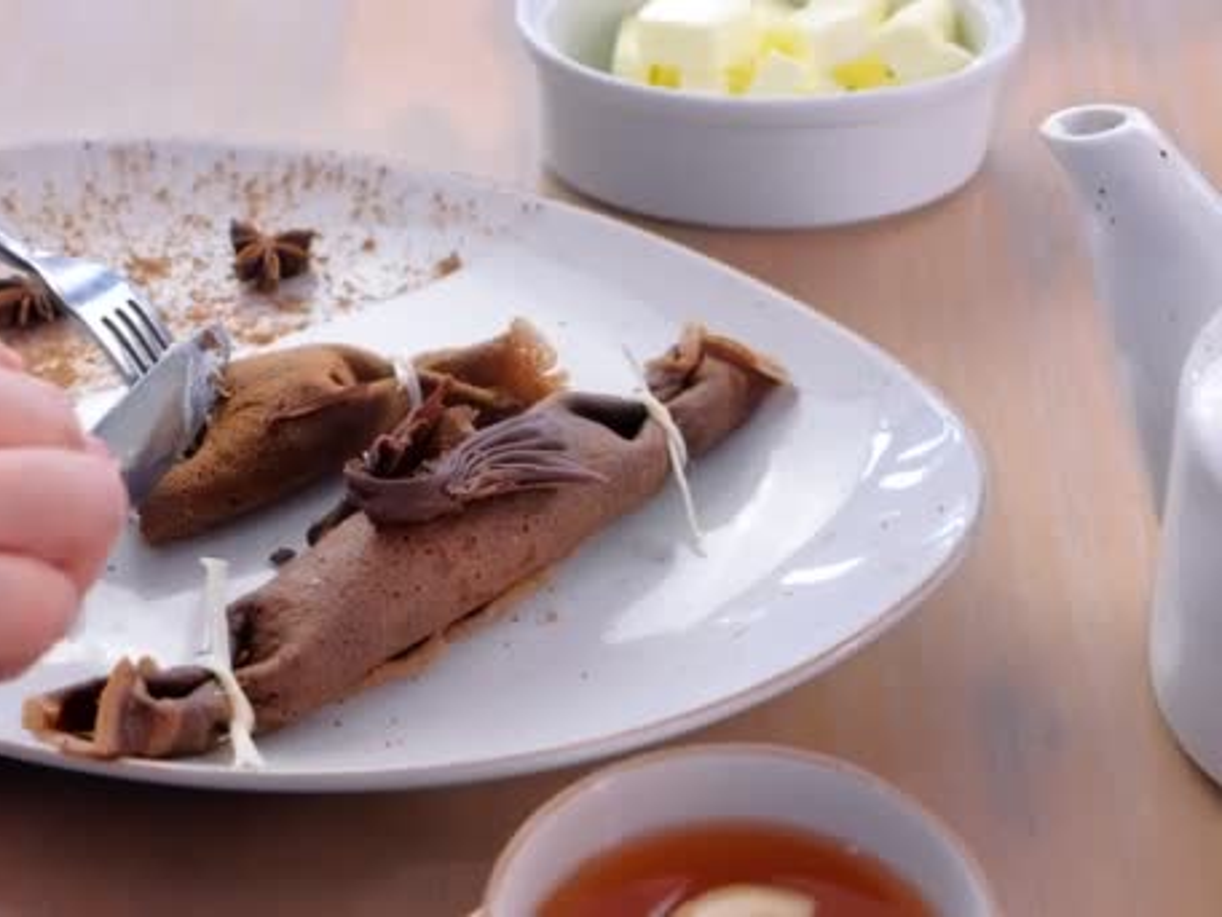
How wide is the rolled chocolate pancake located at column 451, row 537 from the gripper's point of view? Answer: ~4 centimetres
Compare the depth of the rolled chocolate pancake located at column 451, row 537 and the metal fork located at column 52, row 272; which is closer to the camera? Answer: the rolled chocolate pancake
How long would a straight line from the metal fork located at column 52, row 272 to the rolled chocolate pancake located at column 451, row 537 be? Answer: ~16 centimetres
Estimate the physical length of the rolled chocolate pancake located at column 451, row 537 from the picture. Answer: ~16 centimetres
